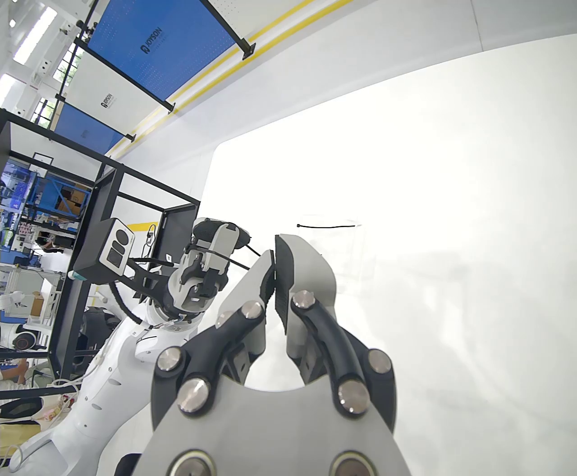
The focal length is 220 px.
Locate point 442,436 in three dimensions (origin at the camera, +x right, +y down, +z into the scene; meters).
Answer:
(0.175, 0.222, 0.210)

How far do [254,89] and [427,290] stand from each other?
2238 millimetres

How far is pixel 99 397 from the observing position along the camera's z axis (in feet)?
0.943

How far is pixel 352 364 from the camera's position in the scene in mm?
63

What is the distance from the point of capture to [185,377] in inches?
2.41

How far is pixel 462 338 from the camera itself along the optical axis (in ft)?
0.751

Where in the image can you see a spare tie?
[327, 227]

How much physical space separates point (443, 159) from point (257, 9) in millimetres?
2681

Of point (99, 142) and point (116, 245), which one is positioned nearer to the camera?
point (116, 245)

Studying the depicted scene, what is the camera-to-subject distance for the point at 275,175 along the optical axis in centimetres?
48.3

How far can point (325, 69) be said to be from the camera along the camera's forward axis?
1.529 m

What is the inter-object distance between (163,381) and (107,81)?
3.866 meters

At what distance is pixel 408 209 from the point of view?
30.5 cm

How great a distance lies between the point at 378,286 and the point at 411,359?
9.4 centimetres

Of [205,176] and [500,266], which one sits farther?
[205,176]

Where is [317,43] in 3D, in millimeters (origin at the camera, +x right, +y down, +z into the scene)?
(287, -1542, 1684)

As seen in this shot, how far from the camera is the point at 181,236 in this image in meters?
1.084

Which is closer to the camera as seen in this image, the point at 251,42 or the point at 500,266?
the point at 500,266
